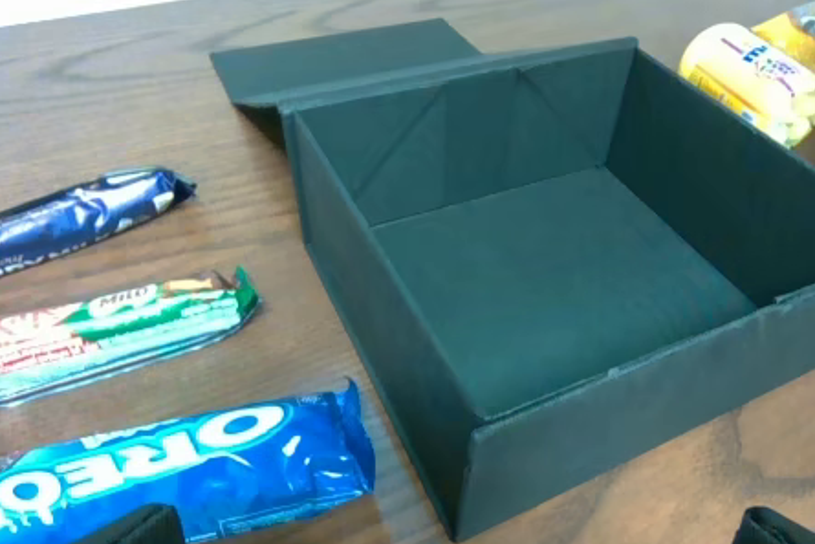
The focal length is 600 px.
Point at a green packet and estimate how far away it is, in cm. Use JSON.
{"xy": [32, 354], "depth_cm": 23.6}
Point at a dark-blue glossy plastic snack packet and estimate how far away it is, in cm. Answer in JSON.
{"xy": [65, 222], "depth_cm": 29.3}
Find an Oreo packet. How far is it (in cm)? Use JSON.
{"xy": [255, 464], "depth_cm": 19.7}
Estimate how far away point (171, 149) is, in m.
0.371
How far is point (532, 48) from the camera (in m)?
0.495
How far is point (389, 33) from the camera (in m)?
0.494
